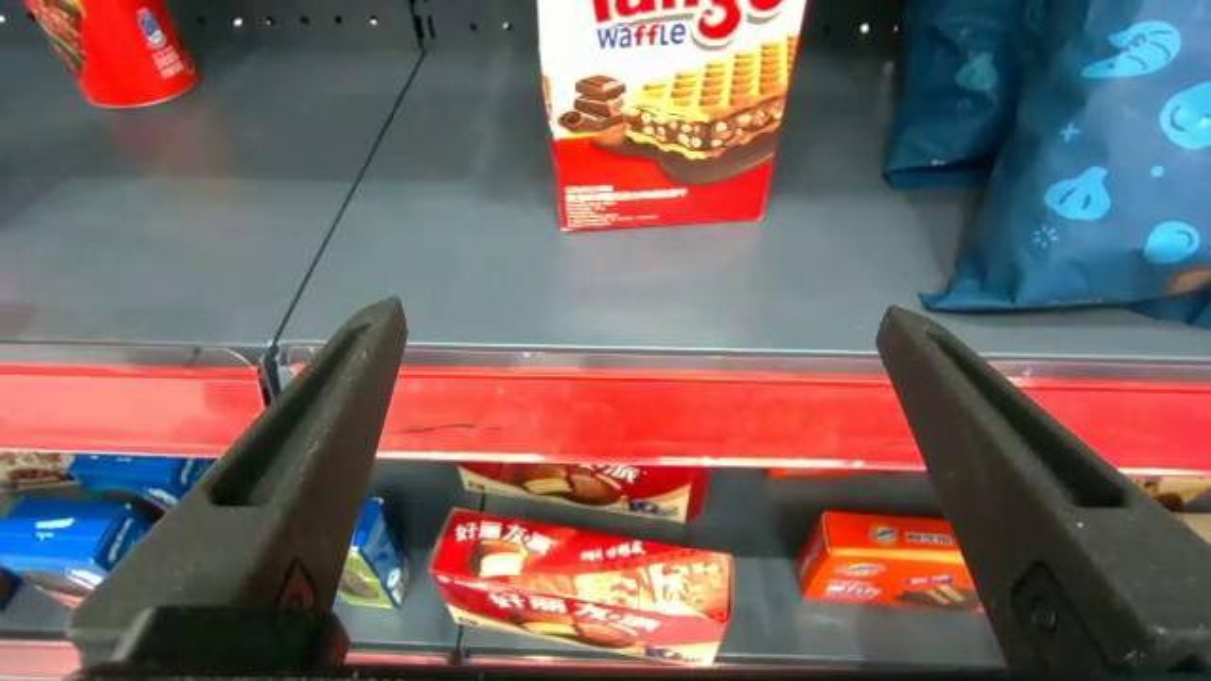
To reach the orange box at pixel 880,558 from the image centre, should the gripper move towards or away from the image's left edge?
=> Away from.
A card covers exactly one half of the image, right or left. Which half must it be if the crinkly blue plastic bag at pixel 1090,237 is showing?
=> Left.
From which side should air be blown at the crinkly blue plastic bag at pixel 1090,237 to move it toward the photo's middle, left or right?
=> Right.
